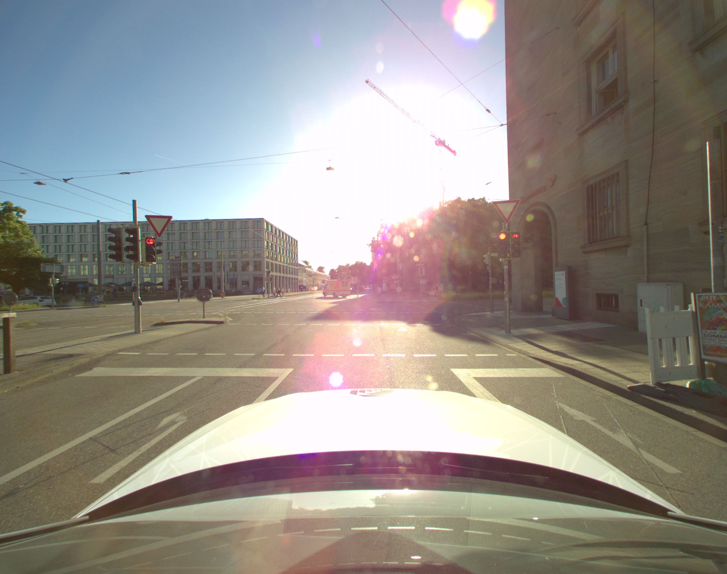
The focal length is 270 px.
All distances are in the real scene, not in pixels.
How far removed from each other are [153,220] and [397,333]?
903cm

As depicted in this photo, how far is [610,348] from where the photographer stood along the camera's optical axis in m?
5.86

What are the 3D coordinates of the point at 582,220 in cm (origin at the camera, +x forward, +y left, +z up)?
(947, -747, 222)

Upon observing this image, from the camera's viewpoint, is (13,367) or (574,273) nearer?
(13,367)

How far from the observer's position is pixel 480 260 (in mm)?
42218

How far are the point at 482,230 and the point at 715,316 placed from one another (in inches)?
1699

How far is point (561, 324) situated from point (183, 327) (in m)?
13.6

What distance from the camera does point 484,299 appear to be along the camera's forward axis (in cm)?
2400

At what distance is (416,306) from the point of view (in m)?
20.0

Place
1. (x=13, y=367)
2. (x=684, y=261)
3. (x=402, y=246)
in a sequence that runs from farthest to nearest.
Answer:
(x=402, y=246), (x=684, y=261), (x=13, y=367)

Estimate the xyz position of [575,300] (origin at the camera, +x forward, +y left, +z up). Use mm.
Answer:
(9971, -7580, -536)

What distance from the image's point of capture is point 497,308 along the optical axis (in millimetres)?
17497

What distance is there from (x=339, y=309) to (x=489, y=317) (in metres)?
9.61

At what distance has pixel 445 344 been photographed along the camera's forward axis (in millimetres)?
7327

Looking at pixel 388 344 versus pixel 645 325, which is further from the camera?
pixel 388 344

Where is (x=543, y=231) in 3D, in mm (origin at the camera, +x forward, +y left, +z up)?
(13727, -8855, 2682)

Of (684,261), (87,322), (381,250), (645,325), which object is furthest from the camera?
(381,250)

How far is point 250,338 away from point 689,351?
9.24m

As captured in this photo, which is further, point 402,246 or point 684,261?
point 402,246

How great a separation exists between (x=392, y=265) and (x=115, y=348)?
42952 millimetres

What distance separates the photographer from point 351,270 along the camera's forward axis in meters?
79.5

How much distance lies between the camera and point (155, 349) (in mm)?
6999

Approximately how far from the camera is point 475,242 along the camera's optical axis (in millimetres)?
42218
